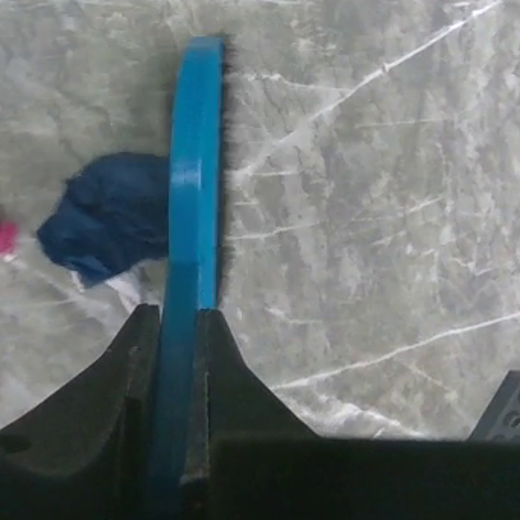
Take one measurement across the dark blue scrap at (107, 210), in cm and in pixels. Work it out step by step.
Actual span ≈ 3.5 cm
Endpoints: (89, 165), (130, 268)
Span in pixels = sqrt((130 - 89)^2 + (268 - 165)^2) = 111 px
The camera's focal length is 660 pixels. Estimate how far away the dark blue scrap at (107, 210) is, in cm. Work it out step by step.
Distance from the camera = focal length * actual span / span in pixels = 660 * 3.5 / 111 = 20.8 cm
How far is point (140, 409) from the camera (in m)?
0.089
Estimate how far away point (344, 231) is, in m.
0.266
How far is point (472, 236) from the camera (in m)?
0.294
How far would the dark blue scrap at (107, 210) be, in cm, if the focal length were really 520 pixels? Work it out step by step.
Distance from the camera = focal length * actual span / span in pixels = 520 * 3.5 / 111 = 16.4 cm
